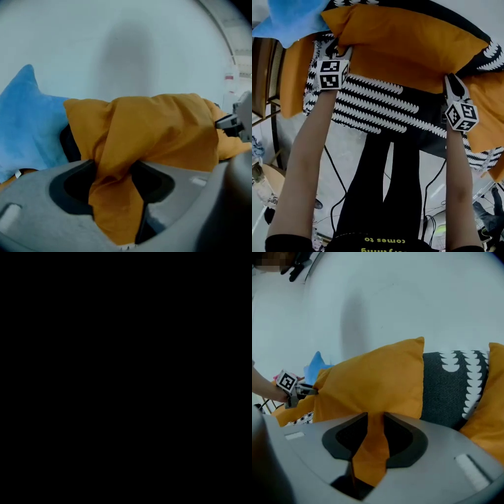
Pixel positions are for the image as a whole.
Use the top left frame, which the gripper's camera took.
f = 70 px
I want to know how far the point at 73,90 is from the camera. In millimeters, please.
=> 209 millimeters
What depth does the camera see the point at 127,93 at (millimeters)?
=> 273 millimeters
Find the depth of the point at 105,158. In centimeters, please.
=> 8.3 centimeters
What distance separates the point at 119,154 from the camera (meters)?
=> 0.081 meters
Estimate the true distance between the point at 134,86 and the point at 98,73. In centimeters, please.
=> 14.2 centimeters
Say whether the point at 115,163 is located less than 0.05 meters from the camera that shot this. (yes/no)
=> no
